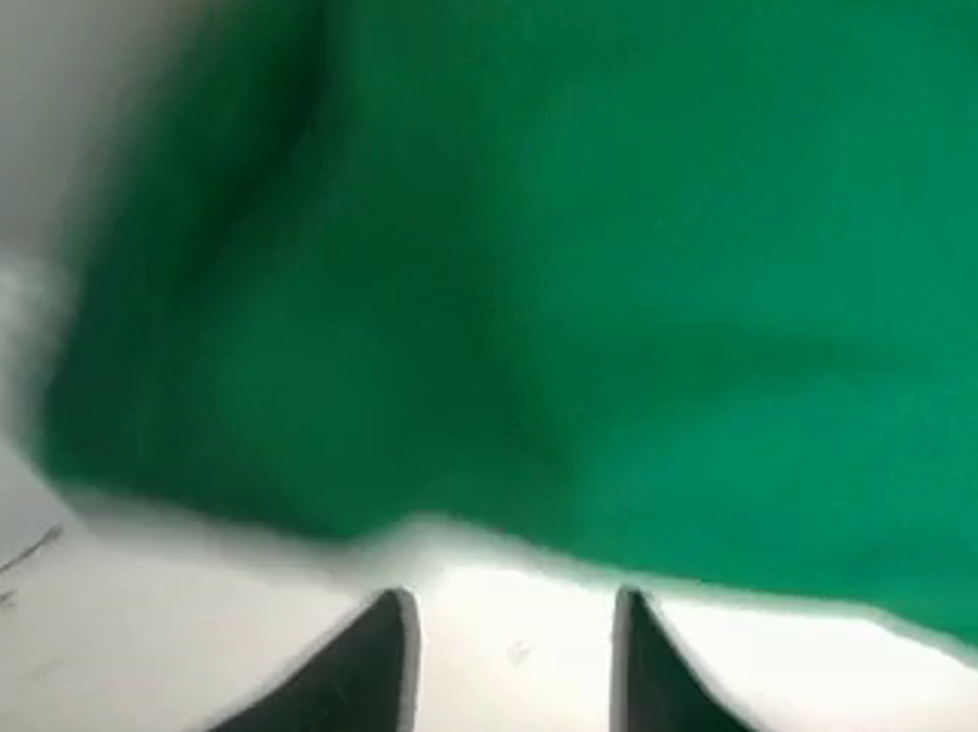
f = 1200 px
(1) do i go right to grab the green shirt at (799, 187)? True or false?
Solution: true
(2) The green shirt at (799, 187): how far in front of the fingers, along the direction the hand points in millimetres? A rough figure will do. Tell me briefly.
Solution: Something like 51mm.
